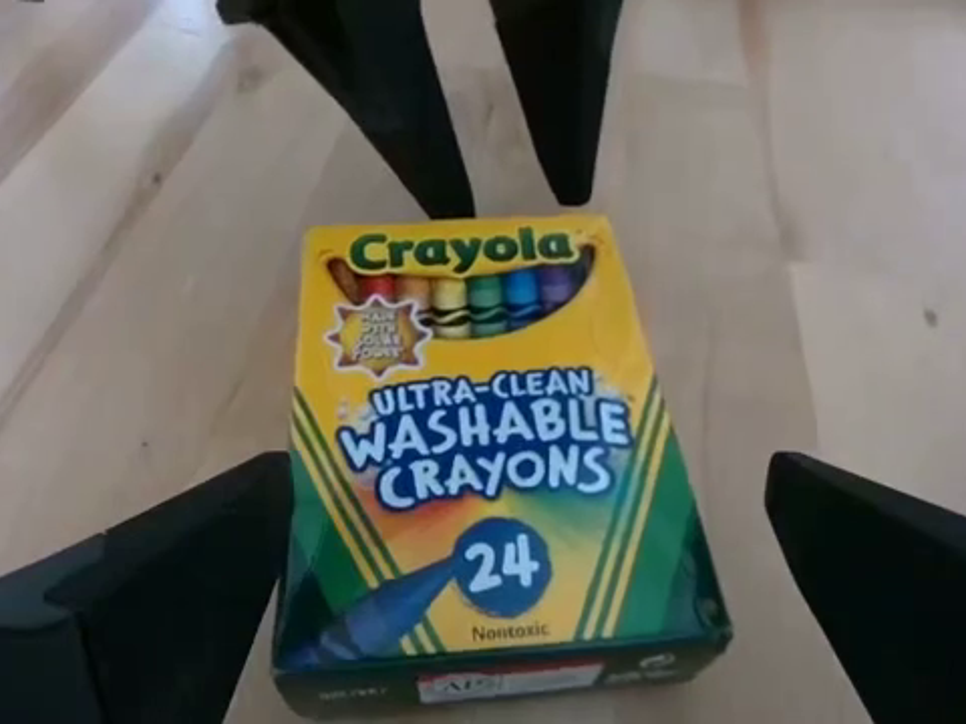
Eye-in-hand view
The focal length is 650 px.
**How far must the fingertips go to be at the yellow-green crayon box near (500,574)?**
~1.7 centimeters.

